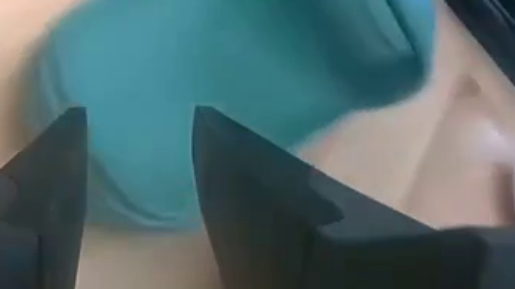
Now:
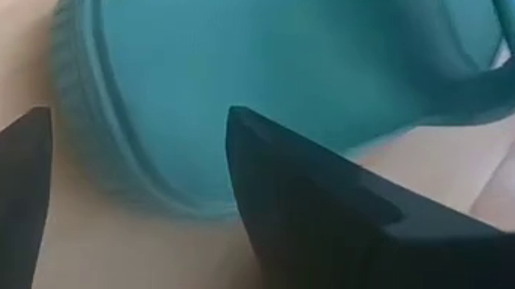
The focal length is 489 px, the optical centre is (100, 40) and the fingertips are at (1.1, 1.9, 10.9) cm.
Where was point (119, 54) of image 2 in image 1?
[83, 96]
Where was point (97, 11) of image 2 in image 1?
[59, 64]
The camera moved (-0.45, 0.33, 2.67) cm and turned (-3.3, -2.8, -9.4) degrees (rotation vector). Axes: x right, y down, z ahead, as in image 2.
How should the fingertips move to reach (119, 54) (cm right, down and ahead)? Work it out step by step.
In image 1: (83, 96)
Lens distortion: small
With the camera's turn undone = (83, 96) rotated by (3.3, 2.8, 9.4) degrees = (100, 66)
Disparity in x = 100 - 119 = -19 px
Pixels from centre = 100 - 100 = 0 px
Depth = (focal length * move right - pixels from centre * move ahead) / disparity = (489 * (-0.45) - 0 * 2.67) / (-19) = (-220.05 - 0) / (-19) = -220.05 / (-19) = 11.6 cm
Right of the camera = (x - centre x) * depth / focal length = (119 - 100) * 11.6 / 489 = 0.5 cm
Down from the camera = (y - centre y) * depth / focal length = (54 - 40) * 11.6 / 489 = 0.3 cm
Offset = (right, down, depth) - fingertips = (0.5, 0.3, 11.6) - (1.1, 1.9, 10.9) = (-0.6, -1.6, 0.7) cm
Between the fingers? maybe
